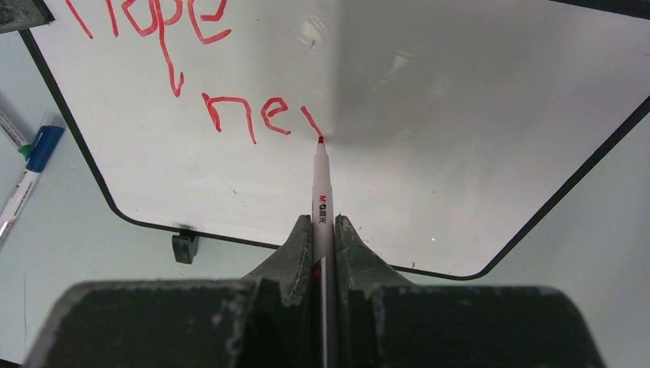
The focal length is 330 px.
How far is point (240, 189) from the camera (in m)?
0.23
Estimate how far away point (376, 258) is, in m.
0.10
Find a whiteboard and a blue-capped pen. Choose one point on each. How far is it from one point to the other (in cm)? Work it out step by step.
Whiteboard: at (466, 96), depth ≈ 16.0 cm
Blue-capped pen: at (48, 136), depth ≈ 27.5 cm
Difference in the image plane ≈ 30.3 cm
Depth difference = 27.5 - 16.0 = 11.5 cm
Distance = √(difference in the image plane² + depth difference²) = √(30.3² + 11.5²) = 32.4 cm
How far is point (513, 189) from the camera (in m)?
0.20
